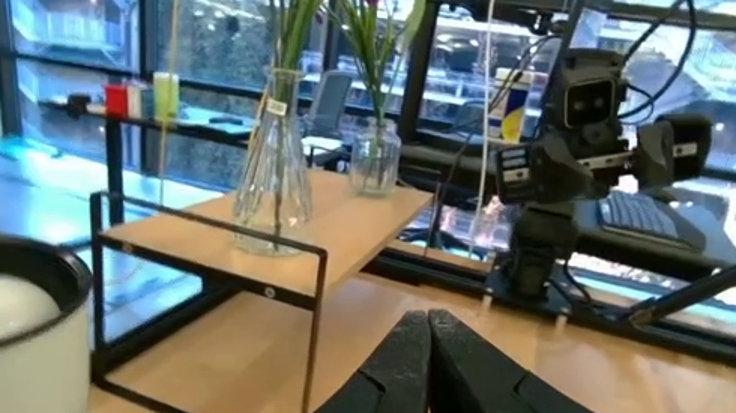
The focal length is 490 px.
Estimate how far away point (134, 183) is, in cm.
346.3
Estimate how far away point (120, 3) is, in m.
3.369
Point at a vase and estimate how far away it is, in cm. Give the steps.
Location: (376, 149)
Endpoints: (352, 154), (398, 160)
Apparent size = sqrt((398 - 352)^2 + (160 - 154)^2) = 46 px
Actual size ≈ 6.1 cm
Distance from the camera = focal length * actual size / apparent size = 490 * 6.1 / 46 = 65.0 cm
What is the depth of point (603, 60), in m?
0.463
